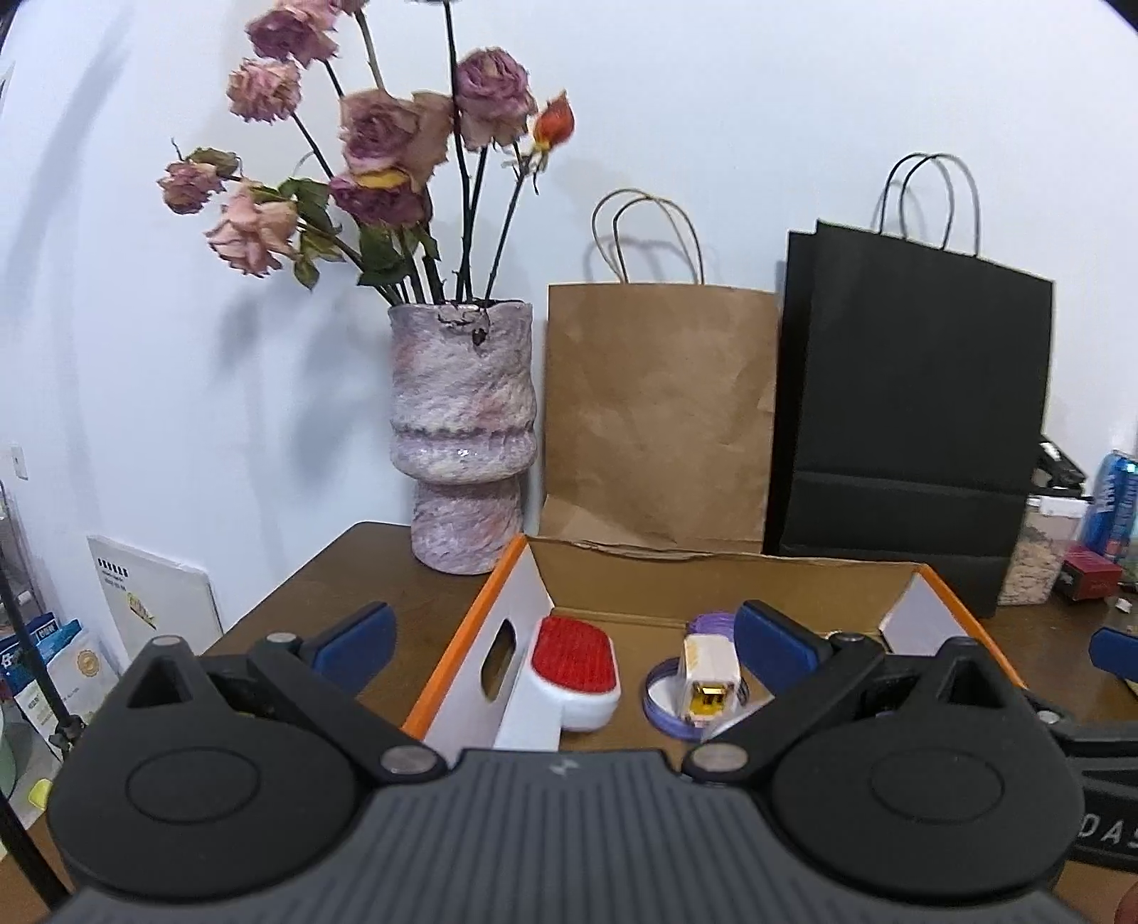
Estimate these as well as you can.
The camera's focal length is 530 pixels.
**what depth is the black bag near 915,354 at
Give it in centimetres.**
approximately 35.2cm

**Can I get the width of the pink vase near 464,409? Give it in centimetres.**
approximately 12.3cm

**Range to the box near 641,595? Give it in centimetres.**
approximately 40.5cm

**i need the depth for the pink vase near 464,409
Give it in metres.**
approximately 0.413m

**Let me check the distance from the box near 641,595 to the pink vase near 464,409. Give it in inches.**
approximately 8.0in

